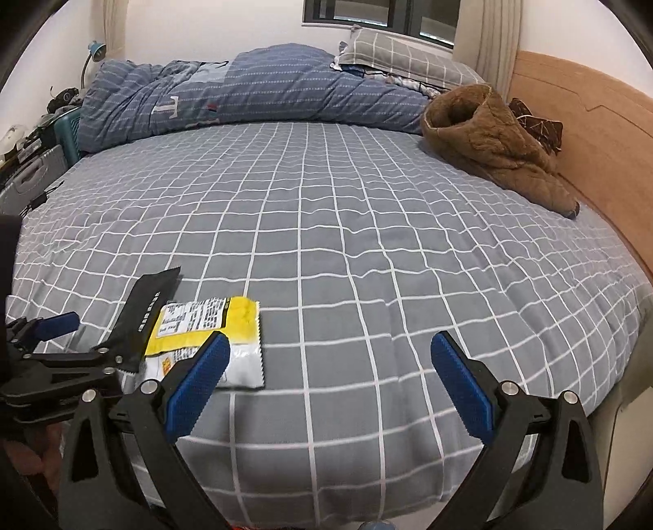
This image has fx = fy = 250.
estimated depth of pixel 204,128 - 71.5 cm
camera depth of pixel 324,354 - 17.4 cm
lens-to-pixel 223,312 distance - 17.0 cm
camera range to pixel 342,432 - 13.6 cm
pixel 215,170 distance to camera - 42.8 cm
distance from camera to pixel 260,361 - 14.8 cm
